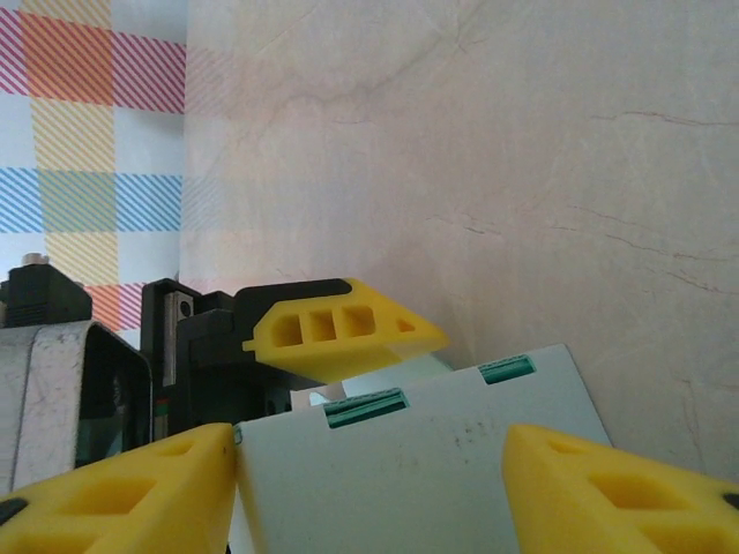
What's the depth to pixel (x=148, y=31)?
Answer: Approximately 21.8 inches
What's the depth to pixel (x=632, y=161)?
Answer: Approximately 4.7 inches
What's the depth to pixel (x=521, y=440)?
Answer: Approximately 3.3 inches
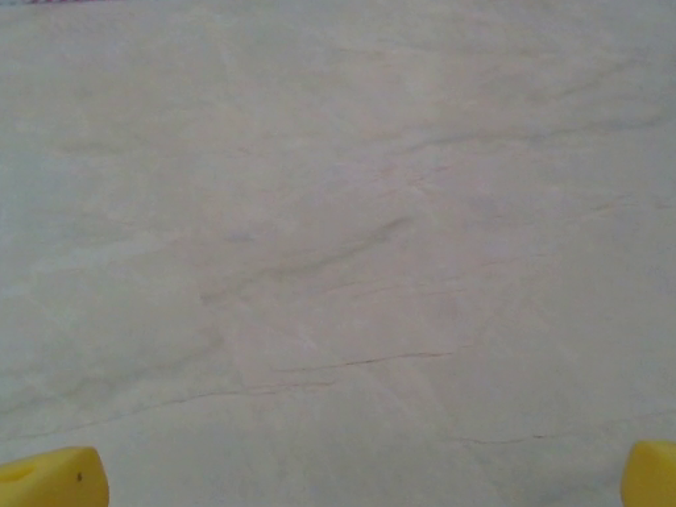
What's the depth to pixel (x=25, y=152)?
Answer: Approximately 11.3 inches
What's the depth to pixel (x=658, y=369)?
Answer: Approximately 6.8 inches
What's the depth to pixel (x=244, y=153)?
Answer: Approximately 10.7 inches
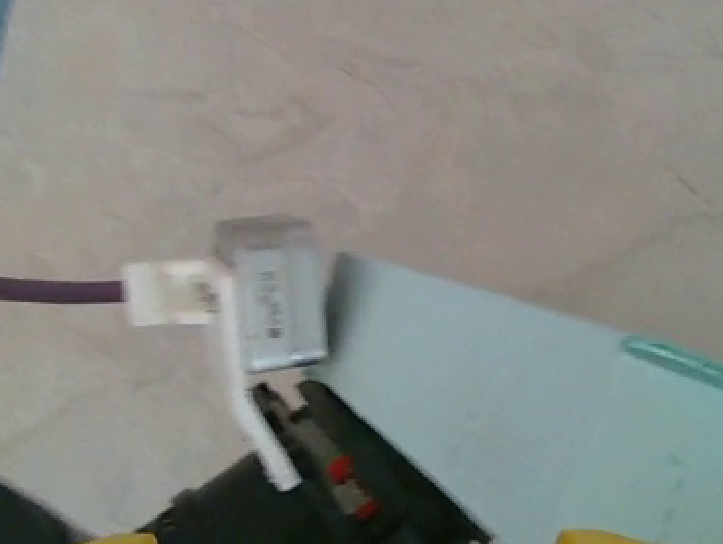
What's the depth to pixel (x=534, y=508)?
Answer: Approximately 5.1 inches
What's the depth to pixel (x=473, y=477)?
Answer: Approximately 5.9 inches
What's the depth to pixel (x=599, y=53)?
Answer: Approximately 14.5 inches
